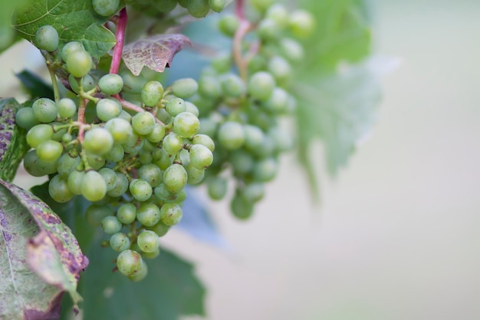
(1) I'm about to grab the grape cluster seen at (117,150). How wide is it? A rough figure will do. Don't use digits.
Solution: three inches
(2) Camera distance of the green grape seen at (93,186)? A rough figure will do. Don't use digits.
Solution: thirteen inches
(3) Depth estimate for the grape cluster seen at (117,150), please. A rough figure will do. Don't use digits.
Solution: fourteen inches
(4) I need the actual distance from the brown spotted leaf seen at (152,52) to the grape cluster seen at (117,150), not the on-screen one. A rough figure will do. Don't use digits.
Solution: two inches
